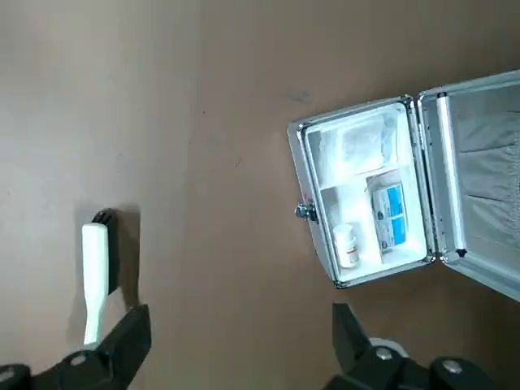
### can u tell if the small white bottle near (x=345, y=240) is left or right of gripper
right

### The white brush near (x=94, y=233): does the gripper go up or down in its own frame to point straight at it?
down

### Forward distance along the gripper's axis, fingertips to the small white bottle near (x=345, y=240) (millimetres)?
305

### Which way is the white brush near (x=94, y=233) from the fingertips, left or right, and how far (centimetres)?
25.4 to the left

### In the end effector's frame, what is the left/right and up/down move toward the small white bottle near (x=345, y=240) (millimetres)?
132 to the right; 45 down

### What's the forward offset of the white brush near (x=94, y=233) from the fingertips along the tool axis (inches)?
13.1

